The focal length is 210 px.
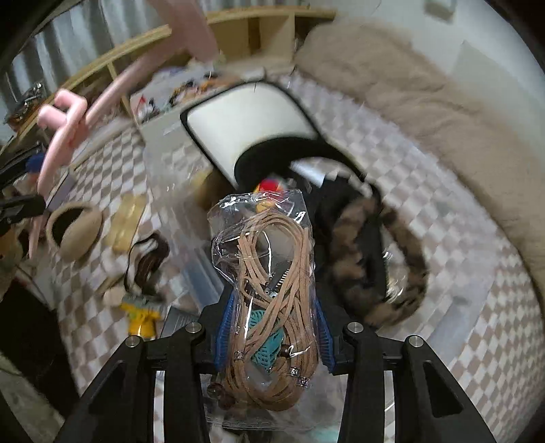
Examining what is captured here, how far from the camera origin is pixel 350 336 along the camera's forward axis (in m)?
0.075

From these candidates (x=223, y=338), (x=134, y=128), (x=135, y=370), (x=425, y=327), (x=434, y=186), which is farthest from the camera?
(x=134, y=128)

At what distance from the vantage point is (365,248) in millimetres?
218

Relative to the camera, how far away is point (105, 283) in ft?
1.393

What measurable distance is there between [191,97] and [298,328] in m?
0.967

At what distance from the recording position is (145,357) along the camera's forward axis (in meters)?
0.062

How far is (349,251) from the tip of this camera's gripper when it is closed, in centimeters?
11.8

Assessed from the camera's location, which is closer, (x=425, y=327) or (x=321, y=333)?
(x=321, y=333)

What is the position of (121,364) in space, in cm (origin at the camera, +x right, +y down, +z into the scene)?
(-5.9, 5.1, 5.3)

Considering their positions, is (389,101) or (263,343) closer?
(263,343)

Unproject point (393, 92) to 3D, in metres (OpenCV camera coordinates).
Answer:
(0.411, -0.476, 0.504)

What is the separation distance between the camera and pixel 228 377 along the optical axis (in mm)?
88

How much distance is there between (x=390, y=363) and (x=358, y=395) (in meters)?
0.029

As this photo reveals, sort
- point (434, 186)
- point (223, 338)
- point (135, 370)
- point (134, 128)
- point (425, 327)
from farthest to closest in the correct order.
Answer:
point (134, 128)
point (434, 186)
point (425, 327)
point (223, 338)
point (135, 370)

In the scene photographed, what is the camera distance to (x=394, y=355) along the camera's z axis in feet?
0.214

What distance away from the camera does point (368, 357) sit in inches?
2.45

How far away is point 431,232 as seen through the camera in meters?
0.379

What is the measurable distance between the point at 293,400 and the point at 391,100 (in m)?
0.801

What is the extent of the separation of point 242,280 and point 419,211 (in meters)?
0.476

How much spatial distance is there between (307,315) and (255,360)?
0.123 ft

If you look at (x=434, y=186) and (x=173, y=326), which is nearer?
(x=173, y=326)

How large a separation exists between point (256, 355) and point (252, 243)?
67 millimetres

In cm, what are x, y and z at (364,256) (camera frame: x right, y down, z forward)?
(10.0, 2.7, 21.4)

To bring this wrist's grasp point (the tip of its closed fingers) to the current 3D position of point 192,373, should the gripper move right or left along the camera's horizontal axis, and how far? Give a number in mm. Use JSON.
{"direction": "left", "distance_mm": 29}

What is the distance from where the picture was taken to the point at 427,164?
1.555 feet

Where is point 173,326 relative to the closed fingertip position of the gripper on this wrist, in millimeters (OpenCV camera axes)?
(-167, 120, 165)

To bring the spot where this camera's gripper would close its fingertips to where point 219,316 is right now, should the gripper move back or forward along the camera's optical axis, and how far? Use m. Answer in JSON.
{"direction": "back", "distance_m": 0.037}
